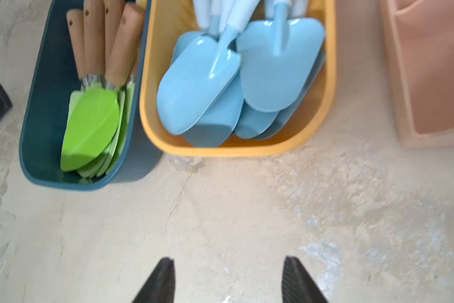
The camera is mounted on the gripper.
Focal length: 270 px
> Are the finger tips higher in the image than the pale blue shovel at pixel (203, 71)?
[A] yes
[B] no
[B] no
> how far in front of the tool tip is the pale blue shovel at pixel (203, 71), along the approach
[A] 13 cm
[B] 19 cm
[B] 19 cm
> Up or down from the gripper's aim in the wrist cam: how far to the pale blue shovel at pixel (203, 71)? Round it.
Up: 2 cm.
